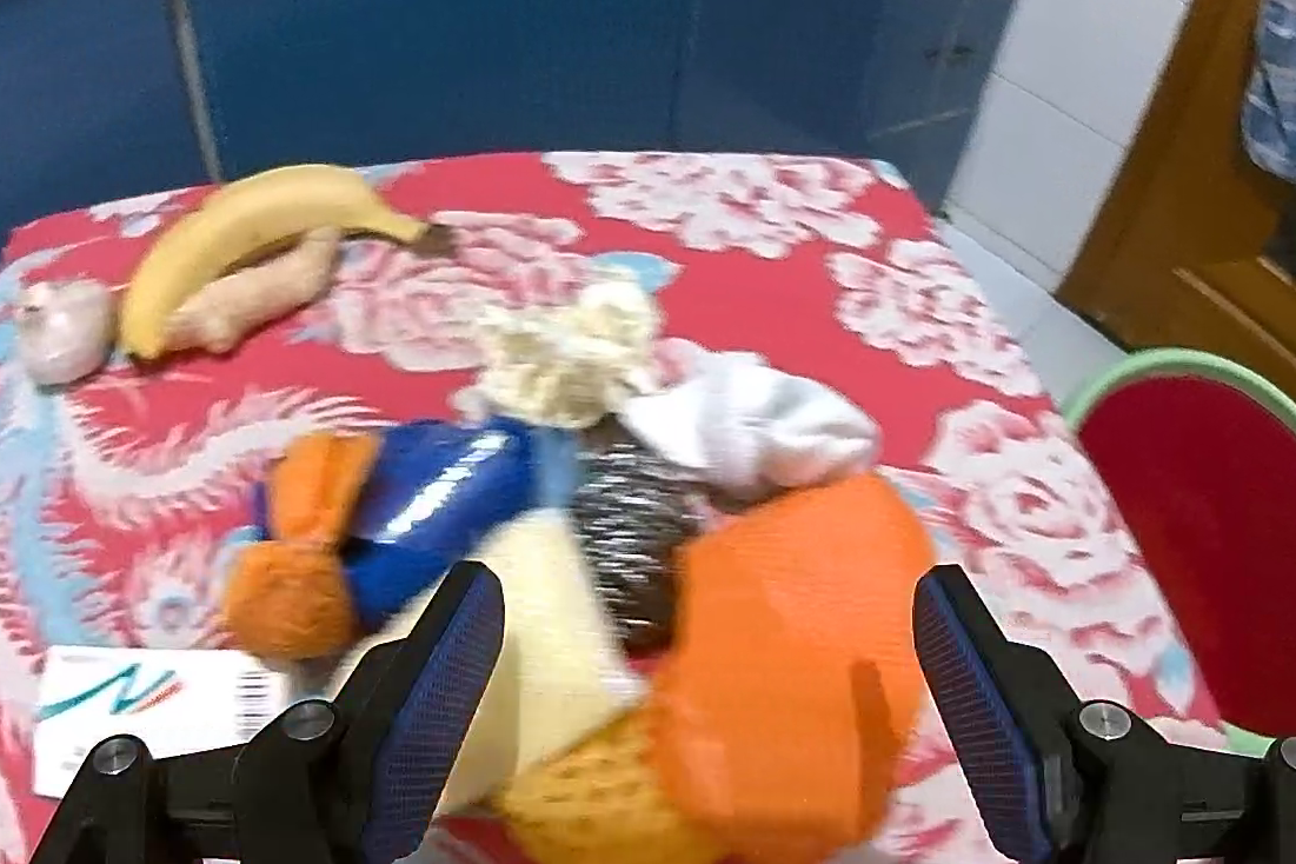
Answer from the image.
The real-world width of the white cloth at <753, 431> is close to 4.2 cm.
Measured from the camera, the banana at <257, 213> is 28.3 cm away.
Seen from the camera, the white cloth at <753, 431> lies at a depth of 22.0 cm.
